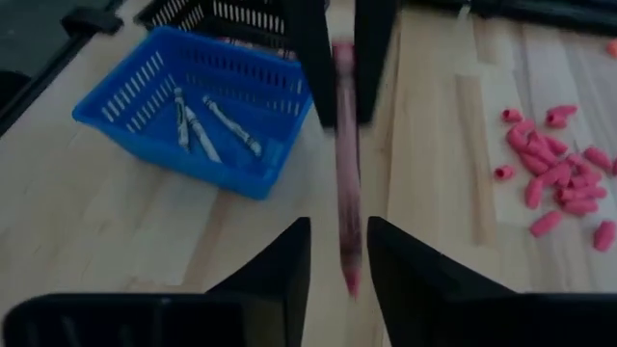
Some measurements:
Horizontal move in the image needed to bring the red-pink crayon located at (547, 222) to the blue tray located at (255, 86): left.
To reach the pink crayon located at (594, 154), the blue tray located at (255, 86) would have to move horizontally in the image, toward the right.
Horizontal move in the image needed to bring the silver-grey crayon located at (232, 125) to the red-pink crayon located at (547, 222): right.
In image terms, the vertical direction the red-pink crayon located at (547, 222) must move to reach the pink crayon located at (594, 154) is up.
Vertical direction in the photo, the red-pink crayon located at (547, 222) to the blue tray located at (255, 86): up.
